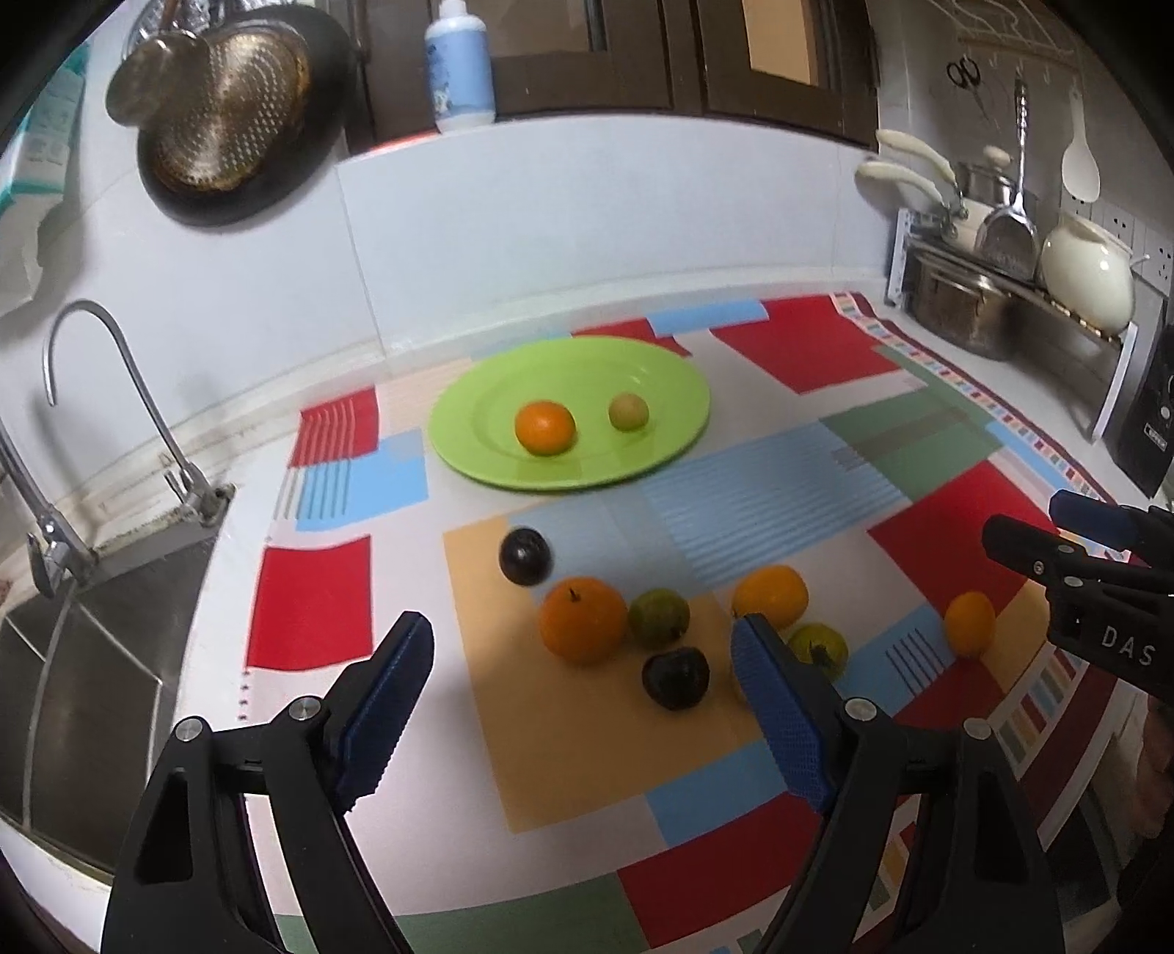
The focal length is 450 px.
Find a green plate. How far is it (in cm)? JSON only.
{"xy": [577, 372], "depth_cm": 39.3}
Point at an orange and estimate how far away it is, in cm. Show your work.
Location: (580, 614)
Endpoints: (538, 620), (626, 620)
Size in pixels = 626 - 538 = 88 px
Physical size ≈ 3.7 cm
Distance from the camera = focal length · physical size / size in pixels = 450 · 3.7 / 88 = 18.9 cm
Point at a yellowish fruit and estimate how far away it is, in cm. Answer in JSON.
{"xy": [772, 591], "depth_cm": 18.6}
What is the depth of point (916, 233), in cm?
44.0
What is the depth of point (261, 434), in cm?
38.9
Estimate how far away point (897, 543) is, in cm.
22.6
